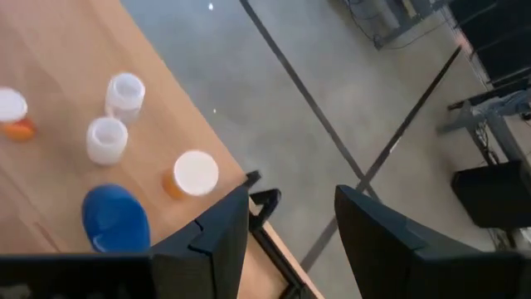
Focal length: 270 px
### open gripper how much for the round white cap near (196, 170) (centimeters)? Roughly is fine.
4 cm.

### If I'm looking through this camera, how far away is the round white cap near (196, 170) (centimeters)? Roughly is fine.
26 cm.

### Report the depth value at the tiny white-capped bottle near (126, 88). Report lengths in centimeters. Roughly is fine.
26 cm.

